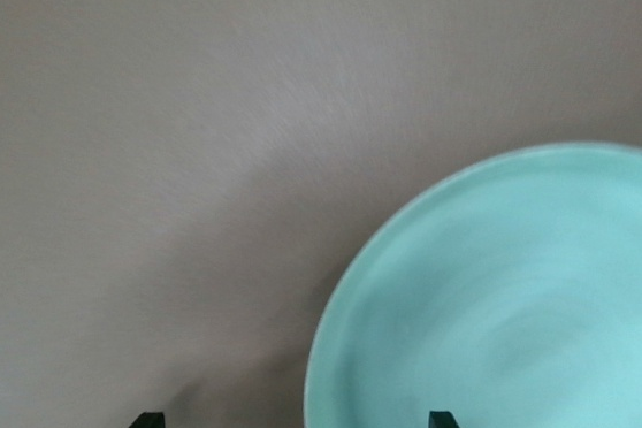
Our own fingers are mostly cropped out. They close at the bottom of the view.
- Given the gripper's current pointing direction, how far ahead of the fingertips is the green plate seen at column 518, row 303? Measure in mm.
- 10 millimeters ahead.
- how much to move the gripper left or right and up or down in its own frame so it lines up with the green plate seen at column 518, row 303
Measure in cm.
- The alignment correction needed for the green plate seen at column 518, row 303 in the gripper's frame is 8.4 centimeters to the right and 4.3 centimeters up.
